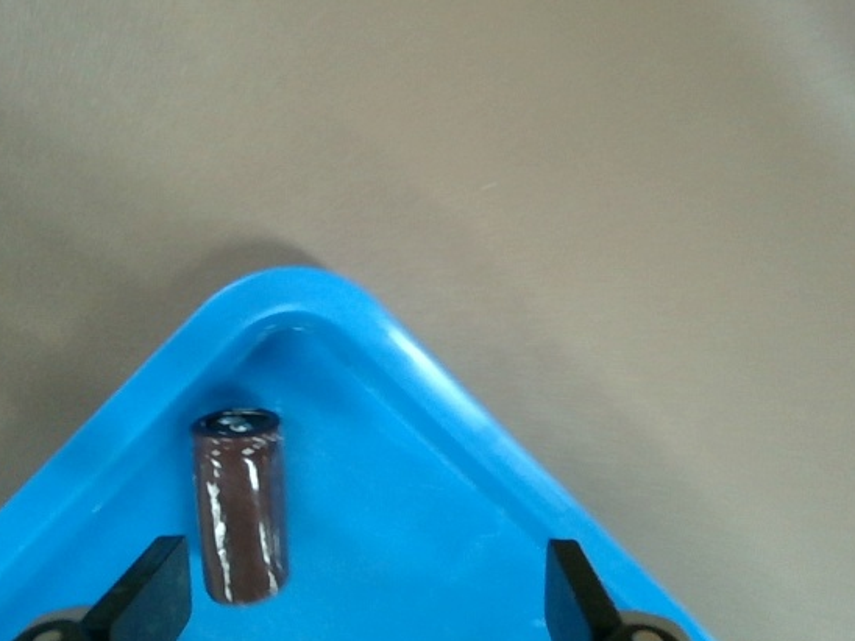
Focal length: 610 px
how long the dark brown electrolytic capacitor in real life
Answer in inches. Number only. 2.5
For a two-finger grasp, how wide is the dark brown electrolytic capacitor in inches? Number only. 1.1
